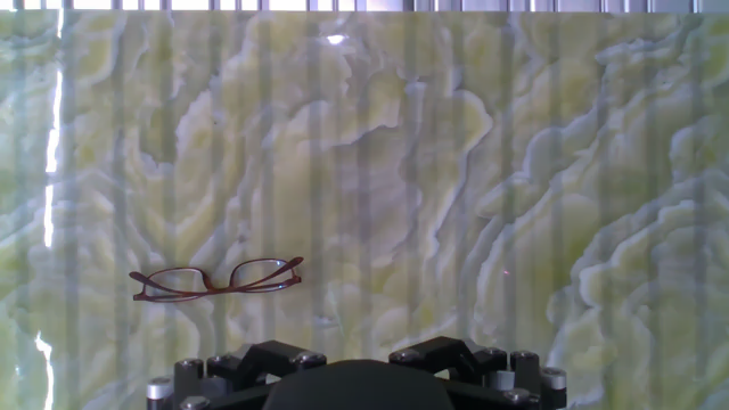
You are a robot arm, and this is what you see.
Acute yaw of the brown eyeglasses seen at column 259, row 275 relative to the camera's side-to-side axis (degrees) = 6 degrees
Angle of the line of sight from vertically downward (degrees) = 1 degree
